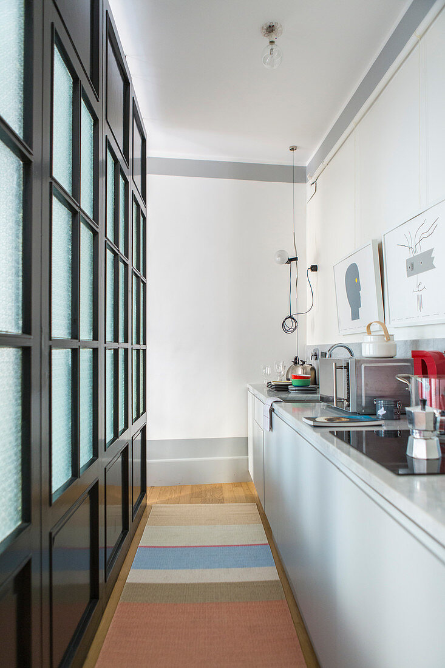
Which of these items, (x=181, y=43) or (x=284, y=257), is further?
(x=284, y=257)

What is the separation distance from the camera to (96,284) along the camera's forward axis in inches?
62.9

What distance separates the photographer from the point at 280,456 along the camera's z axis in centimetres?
198

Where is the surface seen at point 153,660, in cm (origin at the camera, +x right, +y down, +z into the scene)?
(-25, 118, 147)

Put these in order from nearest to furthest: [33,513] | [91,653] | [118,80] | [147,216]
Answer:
[33,513]
[91,653]
[118,80]
[147,216]

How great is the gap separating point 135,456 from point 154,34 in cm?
238

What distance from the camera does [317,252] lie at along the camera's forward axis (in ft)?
11.0

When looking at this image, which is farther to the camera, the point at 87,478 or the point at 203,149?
the point at 203,149

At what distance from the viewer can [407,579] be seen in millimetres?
765

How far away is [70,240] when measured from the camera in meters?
1.33

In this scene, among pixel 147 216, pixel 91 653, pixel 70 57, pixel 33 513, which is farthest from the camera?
pixel 147 216

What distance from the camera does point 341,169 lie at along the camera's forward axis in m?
2.79

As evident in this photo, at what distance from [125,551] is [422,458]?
1711 mm

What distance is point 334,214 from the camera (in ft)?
9.62

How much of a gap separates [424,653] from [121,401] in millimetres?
1706

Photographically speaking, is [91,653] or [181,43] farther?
[181,43]

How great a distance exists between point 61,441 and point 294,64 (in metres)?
2.39

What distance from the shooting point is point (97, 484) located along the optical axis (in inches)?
63.1

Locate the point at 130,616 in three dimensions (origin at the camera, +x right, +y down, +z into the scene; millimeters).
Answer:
(-386, 1188, 1719)

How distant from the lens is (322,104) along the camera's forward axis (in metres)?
2.77

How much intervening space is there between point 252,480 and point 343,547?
7.52ft

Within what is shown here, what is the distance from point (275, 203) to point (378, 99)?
4.72ft

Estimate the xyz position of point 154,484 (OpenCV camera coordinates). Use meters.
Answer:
(-0.56, 1.25, 3.37)
